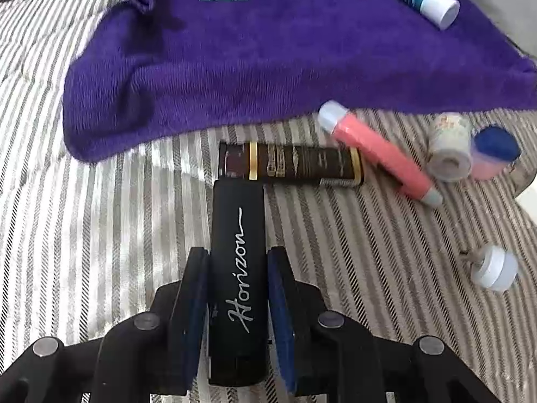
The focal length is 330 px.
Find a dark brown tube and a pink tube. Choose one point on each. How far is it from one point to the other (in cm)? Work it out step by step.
Dark brown tube: pixel (291, 164), depth ~ 16.8 cm
Pink tube: pixel (378, 151), depth ~ 17.4 cm
Gap in the image plane ~ 5.2 cm
Depth gap = 17.4 - 16.8 = 0.6 cm
Total distance = sqrt(gap in the image plane**2 + depth gap**2) = sqrt(5.2**2 + 0.6**2) = 5.2 cm
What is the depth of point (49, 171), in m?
0.17
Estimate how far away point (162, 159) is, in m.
0.18
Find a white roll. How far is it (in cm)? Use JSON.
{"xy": [451, 145], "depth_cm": 16.0}
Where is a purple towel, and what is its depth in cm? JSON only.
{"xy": [296, 44], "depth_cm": 22.6}
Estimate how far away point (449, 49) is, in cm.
24.7
